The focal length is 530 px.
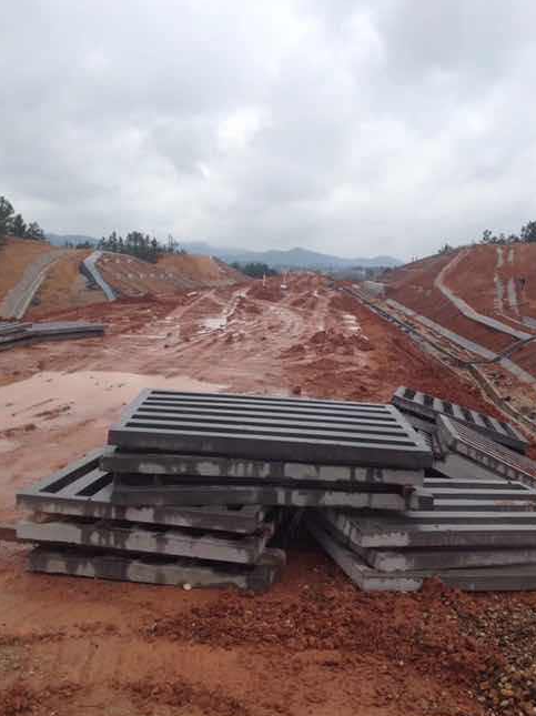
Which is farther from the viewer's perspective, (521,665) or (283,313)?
(283,313)

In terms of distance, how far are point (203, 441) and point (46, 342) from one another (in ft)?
45.3

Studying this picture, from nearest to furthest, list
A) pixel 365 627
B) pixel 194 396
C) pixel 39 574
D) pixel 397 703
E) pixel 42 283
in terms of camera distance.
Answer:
1. pixel 397 703
2. pixel 365 627
3. pixel 39 574
4. pixel 194 396
5. pixel 42 283

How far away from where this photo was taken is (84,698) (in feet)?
9.72

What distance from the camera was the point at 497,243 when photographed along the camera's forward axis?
180 feet

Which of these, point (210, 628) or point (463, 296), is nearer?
point (210, 628)

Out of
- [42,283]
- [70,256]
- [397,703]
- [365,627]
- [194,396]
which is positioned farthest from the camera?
[70,256]

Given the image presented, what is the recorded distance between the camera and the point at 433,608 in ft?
12.0

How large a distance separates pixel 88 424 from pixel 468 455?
589cm

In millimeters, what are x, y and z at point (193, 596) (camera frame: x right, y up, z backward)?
(-534, -1711, -3839)

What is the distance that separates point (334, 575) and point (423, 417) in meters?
3.37

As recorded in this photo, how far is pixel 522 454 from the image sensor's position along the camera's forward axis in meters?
7.42

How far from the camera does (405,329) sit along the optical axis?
23.7 m

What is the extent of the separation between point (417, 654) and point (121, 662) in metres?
1.80

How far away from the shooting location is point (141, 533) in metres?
3.89

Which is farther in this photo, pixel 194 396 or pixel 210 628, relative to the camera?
pixel 194 396

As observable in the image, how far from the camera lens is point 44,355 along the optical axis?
14282 millimetres

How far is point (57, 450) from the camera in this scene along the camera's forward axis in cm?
745

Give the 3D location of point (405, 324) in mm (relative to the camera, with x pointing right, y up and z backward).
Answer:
(6886, 1676, -26224)

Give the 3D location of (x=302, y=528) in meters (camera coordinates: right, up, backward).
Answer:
(0.31, -1.52, -4.72)

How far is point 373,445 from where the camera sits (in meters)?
3.90

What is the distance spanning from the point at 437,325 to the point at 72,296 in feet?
68.2

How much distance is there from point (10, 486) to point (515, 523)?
532 centimetres
